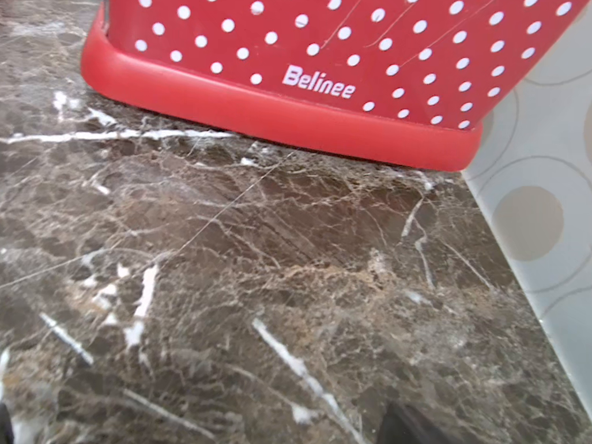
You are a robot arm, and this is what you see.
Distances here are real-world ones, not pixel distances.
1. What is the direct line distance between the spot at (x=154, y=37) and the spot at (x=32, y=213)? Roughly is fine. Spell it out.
Eleven centimetres.
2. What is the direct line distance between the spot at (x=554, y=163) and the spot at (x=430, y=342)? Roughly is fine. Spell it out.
Twenty-one centimetres.
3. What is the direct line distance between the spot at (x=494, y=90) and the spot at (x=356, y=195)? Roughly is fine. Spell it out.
Ten centimetres.
